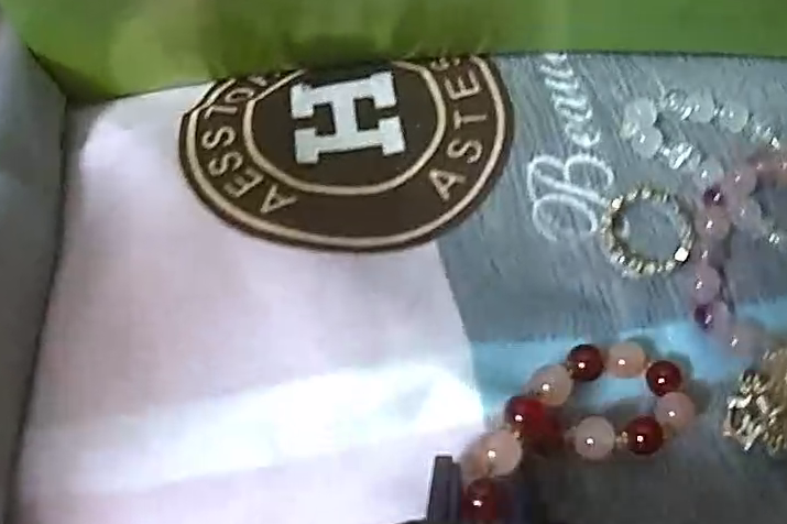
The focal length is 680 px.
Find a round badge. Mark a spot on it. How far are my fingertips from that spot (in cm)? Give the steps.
Where the fingertips would meet: pixel (476, 478), depth ≈ 13.1 cm
Round badge: pixel (359, 157), depth ≈ 15.6 cm
Forward = object depth - fingertip depth = 15.6 - 13.1 = 2.5 cm
Right of the fingertips ≈ -2.8 cm
Down from the fingertips ≈ -6.9 cm
Straight-line distance = √(forward² + right² + down²) = √(2.5² + (-2.8)² + (-6.9)²) = 7.9 cm
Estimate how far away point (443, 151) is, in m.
0.159
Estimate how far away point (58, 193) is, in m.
0.148
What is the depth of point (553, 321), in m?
0.143
